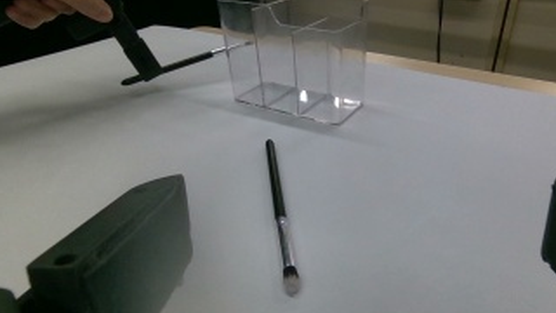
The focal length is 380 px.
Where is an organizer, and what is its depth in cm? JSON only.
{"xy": [294, 32], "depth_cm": 31.3}
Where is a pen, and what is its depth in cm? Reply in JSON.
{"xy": [291, 279], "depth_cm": 19.5}
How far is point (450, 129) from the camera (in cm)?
33.6
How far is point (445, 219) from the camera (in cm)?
23.8
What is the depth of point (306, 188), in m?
0.268
